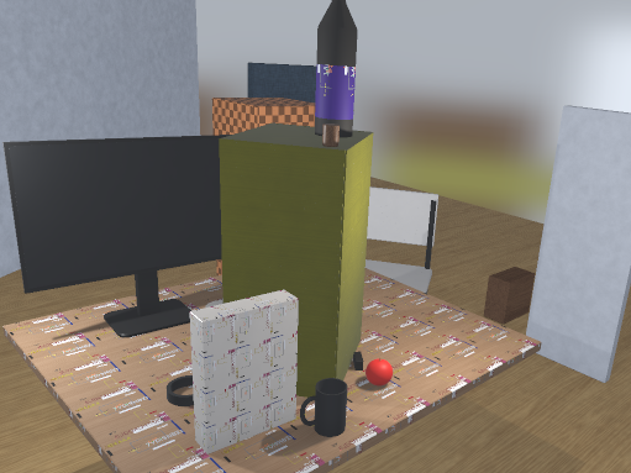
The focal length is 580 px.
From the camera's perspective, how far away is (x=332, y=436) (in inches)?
47.76

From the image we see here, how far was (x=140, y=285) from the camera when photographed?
1703mm

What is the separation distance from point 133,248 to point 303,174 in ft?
2.18

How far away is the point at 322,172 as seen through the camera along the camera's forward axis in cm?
119.2

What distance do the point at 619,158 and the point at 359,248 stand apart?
1.72 metres

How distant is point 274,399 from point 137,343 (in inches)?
20.98

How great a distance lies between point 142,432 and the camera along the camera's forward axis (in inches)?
48.48

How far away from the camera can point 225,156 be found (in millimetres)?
1237

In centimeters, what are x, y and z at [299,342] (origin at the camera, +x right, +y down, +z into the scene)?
(-3.4, 23.9, 131.9)

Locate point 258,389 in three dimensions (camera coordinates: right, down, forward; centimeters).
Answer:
(-11.3, 31.0, 119.3)

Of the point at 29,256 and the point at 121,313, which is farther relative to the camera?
the point at 121,313

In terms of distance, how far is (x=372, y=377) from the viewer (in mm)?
1379

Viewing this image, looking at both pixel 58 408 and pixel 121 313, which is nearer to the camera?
pixel 121 313

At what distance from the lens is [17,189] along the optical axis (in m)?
1.46

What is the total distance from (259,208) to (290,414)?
447 mm

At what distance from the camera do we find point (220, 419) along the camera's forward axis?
3.799 ft
